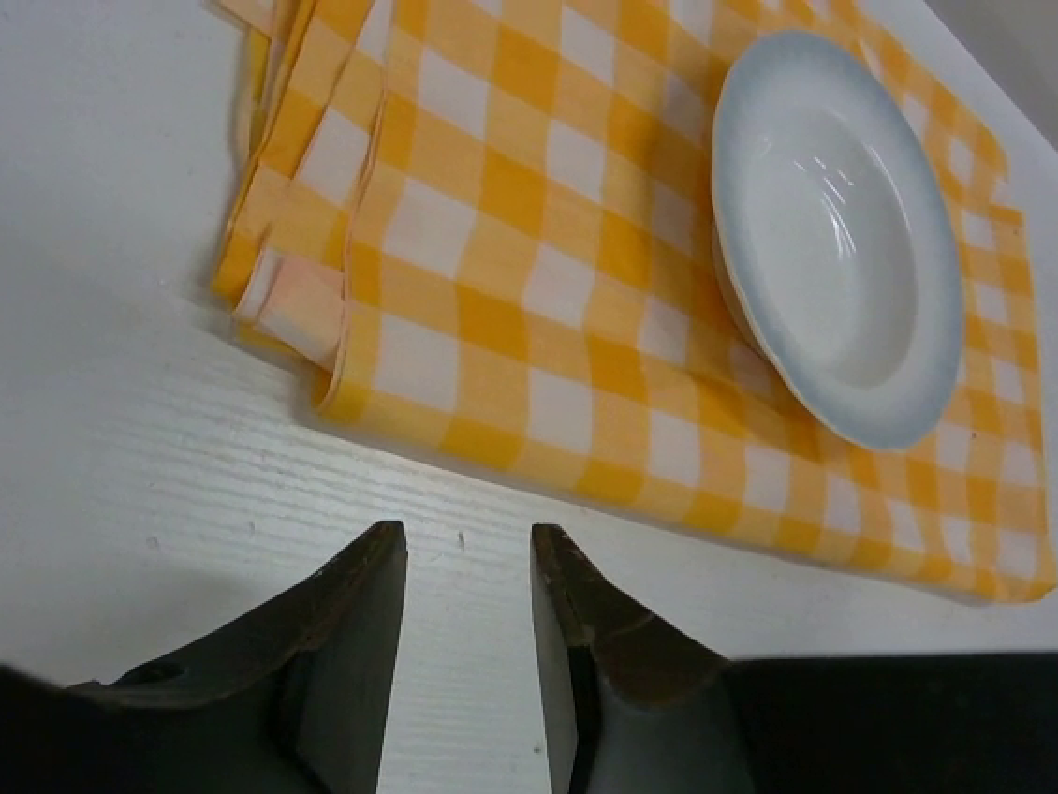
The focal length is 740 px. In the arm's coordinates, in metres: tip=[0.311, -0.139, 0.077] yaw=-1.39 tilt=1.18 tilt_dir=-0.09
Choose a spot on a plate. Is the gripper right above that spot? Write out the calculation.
Plate: at (836, 242)
Spot straight below the gripper: (350, 561)
Gap right in the image ≈ 0.233 m
Gap up in the image ≈ 0.158 m
Image right, in the arm's axes = (cos(yaw), sin(yaw)) = (cos(-1.39), sin(-1.39)) = (0.180, -0.984)
Image up, in the arm's axes = (-sin(yaw), cos(yaw)) = (0.984, 0.180)
Move = gap right × image right + gap up × image up = 0.233 × (0.180, -0.984) + 0.158 × (0.984, 0.180) = (0.197, -0.201) m
New position = tip + move = (0.311, -0.139) + (0.197, -0.201) = (0.508, -0.340) m
Length of the move = √(0.197² + (-0.201)²) = 0.281 m
Lined up (within 0.02 m)? 0.281 ≥ 0.02, so no
